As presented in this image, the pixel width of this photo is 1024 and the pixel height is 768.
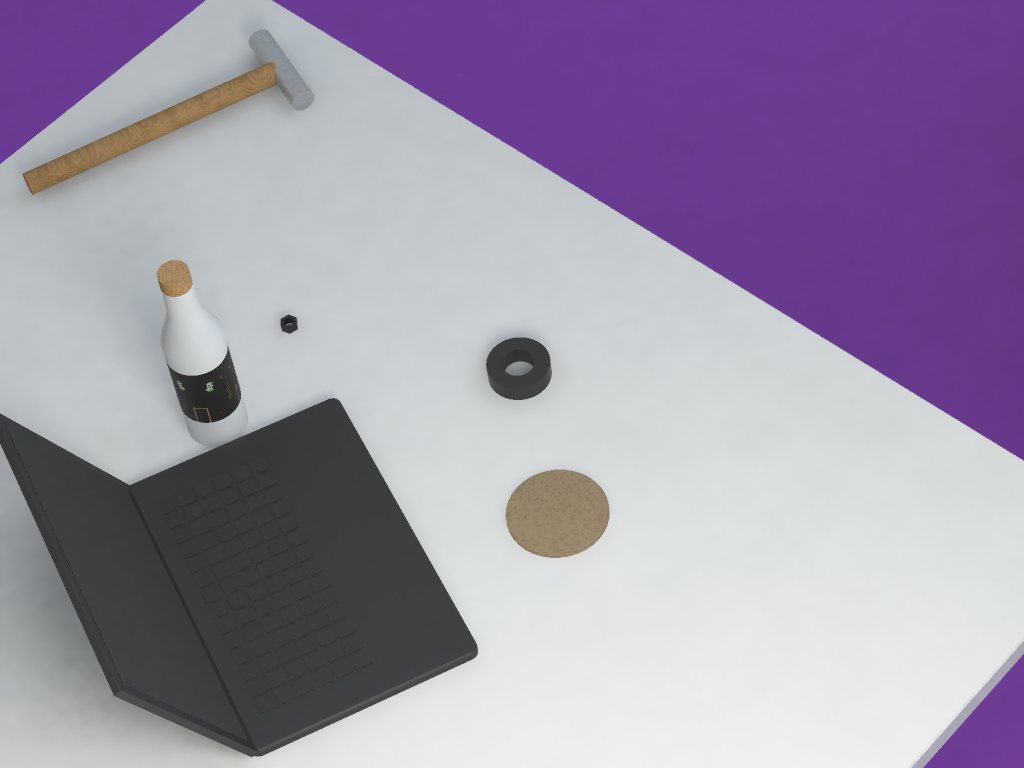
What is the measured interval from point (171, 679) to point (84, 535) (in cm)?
16.0

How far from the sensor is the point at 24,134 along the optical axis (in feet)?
13.193

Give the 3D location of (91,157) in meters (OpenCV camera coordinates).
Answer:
(-0.445, -0.240, 2.798)

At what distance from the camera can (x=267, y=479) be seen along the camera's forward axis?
99.70 inches

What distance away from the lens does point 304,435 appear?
100.84 inches

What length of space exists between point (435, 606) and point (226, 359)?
0.311 metres

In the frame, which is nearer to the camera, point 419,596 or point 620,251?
point 419,596

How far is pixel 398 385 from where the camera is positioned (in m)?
2.603

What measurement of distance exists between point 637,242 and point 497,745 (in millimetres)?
591

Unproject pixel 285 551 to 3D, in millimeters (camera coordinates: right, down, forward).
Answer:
(-212, 157, 2481)

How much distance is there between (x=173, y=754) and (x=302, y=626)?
0.166m

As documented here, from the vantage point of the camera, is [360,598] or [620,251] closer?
[360,598]

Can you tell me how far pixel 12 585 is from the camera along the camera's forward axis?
250.0cm

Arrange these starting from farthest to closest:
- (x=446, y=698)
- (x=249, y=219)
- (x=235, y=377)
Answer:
(x=249, y=219)
(x=235, y=377)
(x=446, y=698)

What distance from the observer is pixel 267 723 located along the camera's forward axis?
237.0 cm

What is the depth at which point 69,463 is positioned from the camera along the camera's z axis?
96.44 inches

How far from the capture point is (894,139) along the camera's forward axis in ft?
12.654
